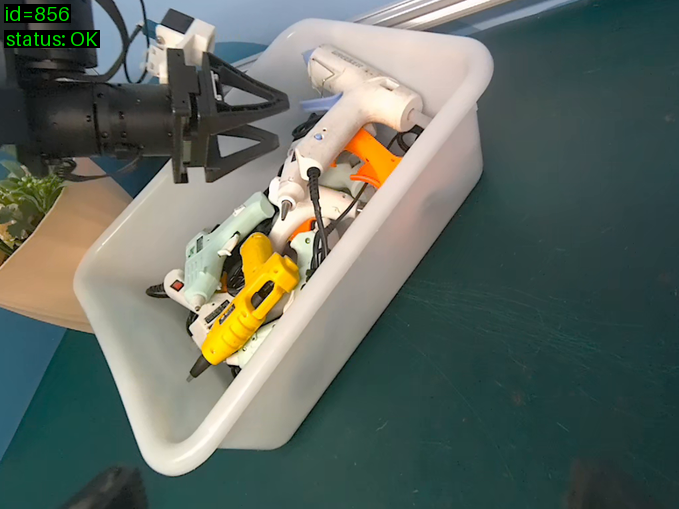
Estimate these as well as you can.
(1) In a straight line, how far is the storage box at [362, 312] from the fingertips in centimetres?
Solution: 30.1
